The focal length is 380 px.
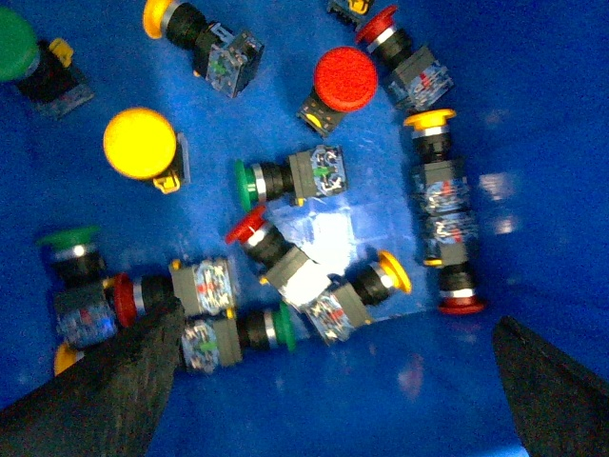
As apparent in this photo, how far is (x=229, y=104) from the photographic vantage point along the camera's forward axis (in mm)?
278

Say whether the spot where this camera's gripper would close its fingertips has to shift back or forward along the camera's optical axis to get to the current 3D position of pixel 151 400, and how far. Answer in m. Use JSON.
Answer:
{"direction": "back", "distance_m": 0.024}

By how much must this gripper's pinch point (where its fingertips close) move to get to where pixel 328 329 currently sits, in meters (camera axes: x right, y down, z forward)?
(0.009, 0.046, 0.166)

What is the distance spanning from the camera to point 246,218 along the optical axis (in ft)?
0.842

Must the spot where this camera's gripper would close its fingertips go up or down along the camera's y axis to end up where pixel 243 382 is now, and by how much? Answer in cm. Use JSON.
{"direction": "down", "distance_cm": 7.2}

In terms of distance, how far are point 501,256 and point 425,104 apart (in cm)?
12.1

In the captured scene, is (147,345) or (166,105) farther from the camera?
(166,105)

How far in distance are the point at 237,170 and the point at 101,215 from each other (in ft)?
0.336

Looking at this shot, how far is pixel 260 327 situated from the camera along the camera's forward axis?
0.860 feet

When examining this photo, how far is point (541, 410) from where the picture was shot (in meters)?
0.081

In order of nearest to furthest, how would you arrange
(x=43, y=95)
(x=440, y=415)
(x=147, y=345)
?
(x=147, y=345), (x=440, y=415), (x=43, y=95)

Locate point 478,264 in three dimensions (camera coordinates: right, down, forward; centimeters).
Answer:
(13.2, 2.3, 28.7)

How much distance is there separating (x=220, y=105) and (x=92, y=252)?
0.444 feet

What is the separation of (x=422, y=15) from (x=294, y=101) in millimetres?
117

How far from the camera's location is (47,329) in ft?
0.799

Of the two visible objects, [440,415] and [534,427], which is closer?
[534,427]

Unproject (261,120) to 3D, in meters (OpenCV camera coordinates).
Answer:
(-0.032, -0.084, 0.282)

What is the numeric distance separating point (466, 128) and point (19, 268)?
321 millimetres

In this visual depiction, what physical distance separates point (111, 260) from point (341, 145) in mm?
180

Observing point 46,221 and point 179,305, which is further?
point 46,221

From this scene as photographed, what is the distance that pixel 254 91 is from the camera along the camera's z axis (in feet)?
0.922

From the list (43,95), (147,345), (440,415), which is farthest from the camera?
(43,95)

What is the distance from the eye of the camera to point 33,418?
6.1 cm

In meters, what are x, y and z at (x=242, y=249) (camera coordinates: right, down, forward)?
(-0.045, 0.012, 0.278)

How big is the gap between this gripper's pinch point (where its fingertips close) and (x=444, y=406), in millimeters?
117

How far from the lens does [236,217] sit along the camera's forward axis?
278 mm

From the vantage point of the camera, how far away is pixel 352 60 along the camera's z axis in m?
0.220
